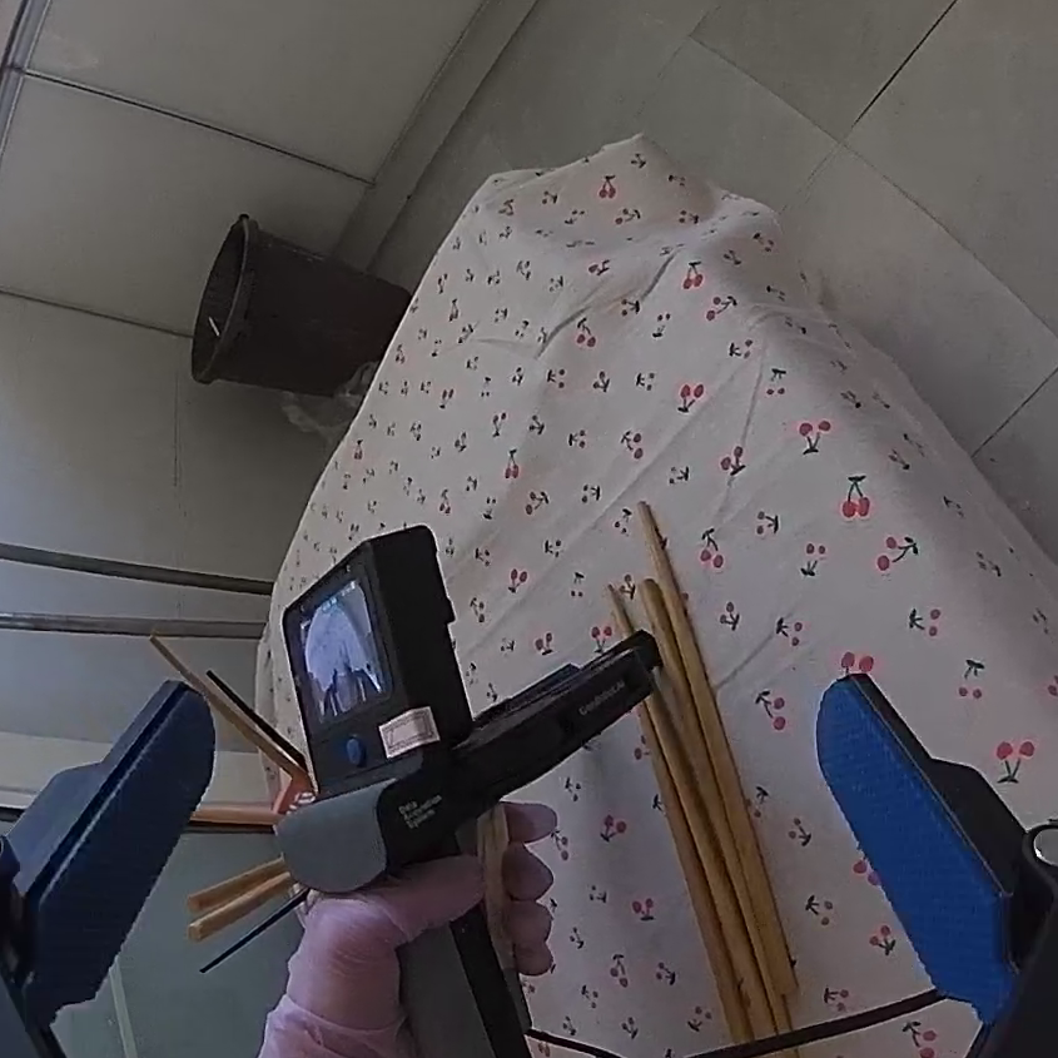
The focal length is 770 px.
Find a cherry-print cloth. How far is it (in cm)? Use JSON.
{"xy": [617, 336], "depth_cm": 41.6}
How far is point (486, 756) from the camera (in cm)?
23.8
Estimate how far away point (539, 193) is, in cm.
52.2
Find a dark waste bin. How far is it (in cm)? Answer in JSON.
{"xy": [283, 318], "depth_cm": 105.1}
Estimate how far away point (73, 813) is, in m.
0.077
